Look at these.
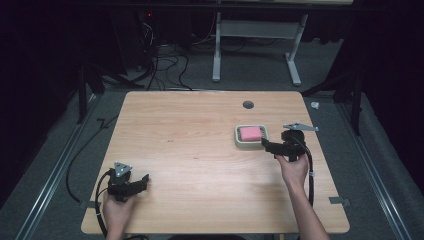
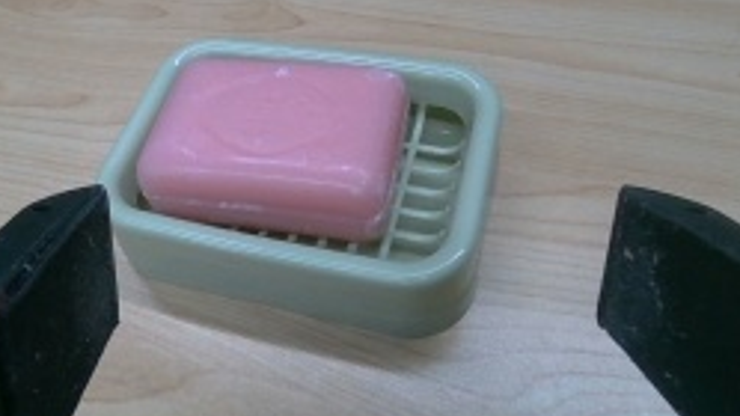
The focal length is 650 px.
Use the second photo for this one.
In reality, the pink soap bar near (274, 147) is 3.0 inches wide.
